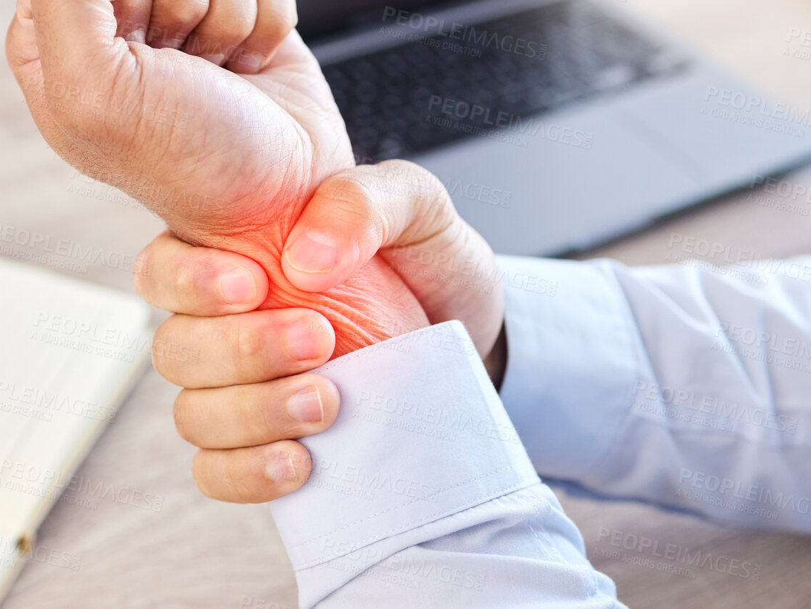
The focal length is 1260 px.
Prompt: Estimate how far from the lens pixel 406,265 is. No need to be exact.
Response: About 50 cm.

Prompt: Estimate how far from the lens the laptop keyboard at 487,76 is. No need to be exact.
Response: About 68 cm.

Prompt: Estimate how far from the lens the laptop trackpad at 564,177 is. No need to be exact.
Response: About 62 cm.

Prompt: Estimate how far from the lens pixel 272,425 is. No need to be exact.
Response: About 44 cm.

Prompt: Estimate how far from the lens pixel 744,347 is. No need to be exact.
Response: About 54 cm.

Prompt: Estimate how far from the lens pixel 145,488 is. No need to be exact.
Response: About 50 cm.

